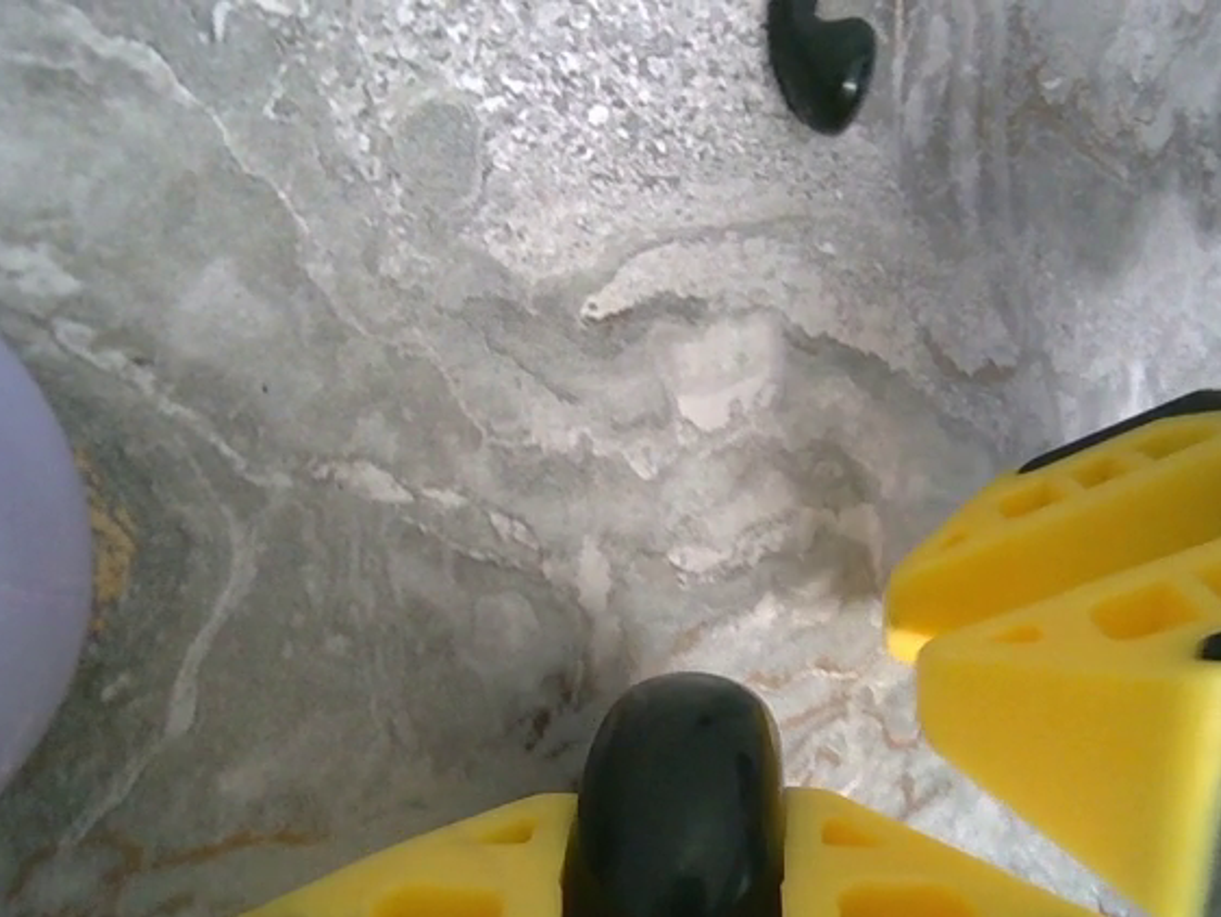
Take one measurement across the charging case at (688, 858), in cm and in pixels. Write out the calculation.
True size ≈ 1.9 cm
Opposite edges: (565, 858), (783, 858)
Size in the image = 783 - 565 = 218 px
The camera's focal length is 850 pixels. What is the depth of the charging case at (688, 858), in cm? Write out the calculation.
Depth = focal length × true size / size in the image = 850 × 1.9 / 218 = 7.4 cm
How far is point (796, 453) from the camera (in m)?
0.139
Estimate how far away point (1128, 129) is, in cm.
22.2
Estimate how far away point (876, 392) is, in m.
0.153
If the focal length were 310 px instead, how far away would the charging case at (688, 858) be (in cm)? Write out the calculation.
Depth = focal length × true size / size in the image = 310 × 1.9 / 218 = 2.7 cm
